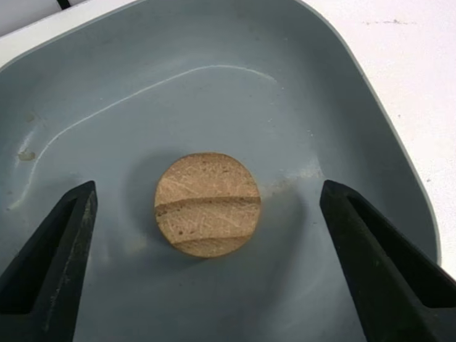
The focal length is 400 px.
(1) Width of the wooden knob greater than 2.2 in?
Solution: no
